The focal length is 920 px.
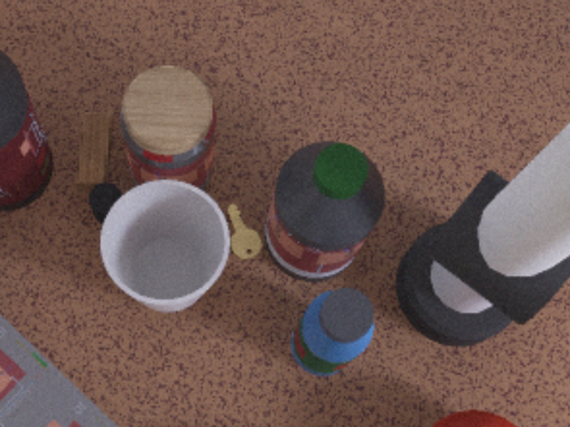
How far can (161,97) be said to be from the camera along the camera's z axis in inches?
22.01

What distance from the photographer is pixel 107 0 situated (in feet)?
2.292

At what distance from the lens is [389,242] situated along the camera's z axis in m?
0.663

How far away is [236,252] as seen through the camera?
647 millimetres

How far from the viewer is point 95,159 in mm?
643

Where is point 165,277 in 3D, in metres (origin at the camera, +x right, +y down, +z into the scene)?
(-0.083, 0.044, 0.635)

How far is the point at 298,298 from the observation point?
644 millimetres

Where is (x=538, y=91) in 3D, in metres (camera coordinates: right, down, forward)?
(0.192, -0.093, 0.709)

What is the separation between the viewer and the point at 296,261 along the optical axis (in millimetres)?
607

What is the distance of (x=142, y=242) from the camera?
632mm

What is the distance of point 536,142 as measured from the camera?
69.7cm
